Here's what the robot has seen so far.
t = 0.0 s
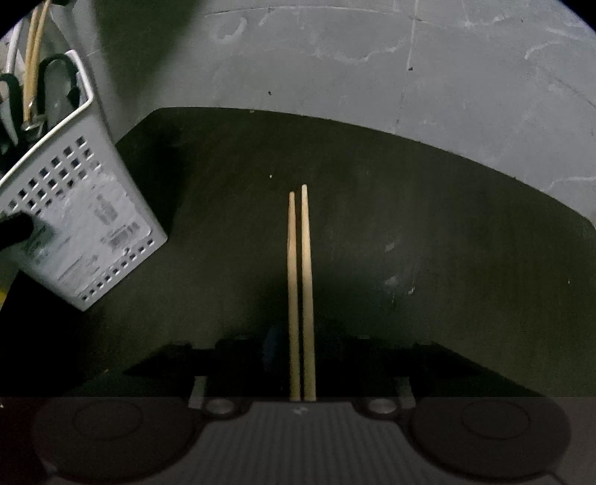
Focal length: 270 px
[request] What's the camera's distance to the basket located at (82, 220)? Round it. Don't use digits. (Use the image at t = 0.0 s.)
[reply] Fourteen centimetres
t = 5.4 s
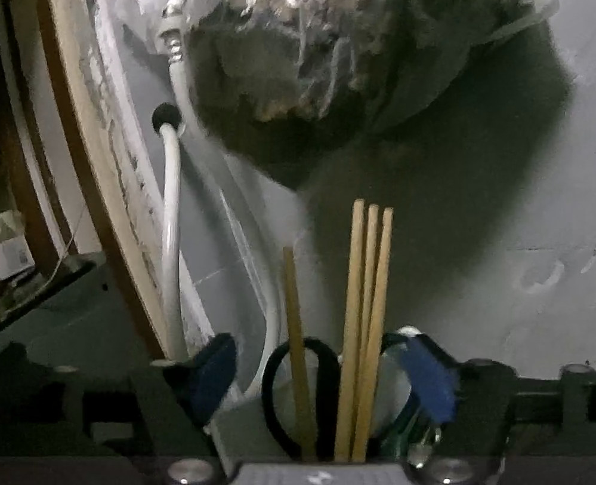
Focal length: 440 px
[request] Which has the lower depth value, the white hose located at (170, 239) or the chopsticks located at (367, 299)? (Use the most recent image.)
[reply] The chopsticks
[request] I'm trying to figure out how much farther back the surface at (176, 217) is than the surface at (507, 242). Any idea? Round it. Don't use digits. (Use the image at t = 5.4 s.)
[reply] Ten centimetres
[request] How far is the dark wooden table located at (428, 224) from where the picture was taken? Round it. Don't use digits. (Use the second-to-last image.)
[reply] Twenty-two centimetres
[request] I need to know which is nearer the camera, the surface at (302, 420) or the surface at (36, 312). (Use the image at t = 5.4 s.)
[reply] The surface at (302, 420)
